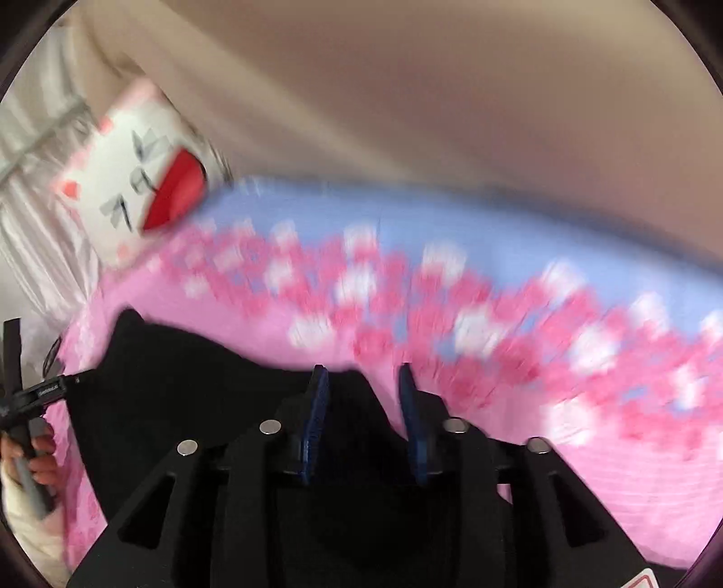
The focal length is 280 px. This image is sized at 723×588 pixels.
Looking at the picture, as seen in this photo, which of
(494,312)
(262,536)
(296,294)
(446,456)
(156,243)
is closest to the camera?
(262,536)

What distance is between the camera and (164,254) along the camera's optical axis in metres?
0.41

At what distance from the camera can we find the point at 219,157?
1.421 ft

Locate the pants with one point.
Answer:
(190,389)

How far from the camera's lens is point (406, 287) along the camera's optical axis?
0.19 meters

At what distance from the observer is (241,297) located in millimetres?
245

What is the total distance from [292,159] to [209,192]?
0.26 metres

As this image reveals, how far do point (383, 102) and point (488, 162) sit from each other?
0.317ft

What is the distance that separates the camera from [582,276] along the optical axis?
143 mm

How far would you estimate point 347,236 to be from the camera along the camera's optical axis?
244 millimetres

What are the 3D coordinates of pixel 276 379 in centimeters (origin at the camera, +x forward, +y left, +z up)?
(16.2, 5.3, -4.5)

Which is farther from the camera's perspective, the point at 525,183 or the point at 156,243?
the point at 156,243

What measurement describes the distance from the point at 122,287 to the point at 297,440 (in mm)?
599

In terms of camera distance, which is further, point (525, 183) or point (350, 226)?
point (350, 226)

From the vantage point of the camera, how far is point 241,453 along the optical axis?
65mm

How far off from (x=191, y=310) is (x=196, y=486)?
10.22 inches

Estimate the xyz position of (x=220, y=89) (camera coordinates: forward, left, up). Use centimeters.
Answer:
(23.4, 17.4, 26.2)

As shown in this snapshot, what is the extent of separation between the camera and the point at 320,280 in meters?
0.22
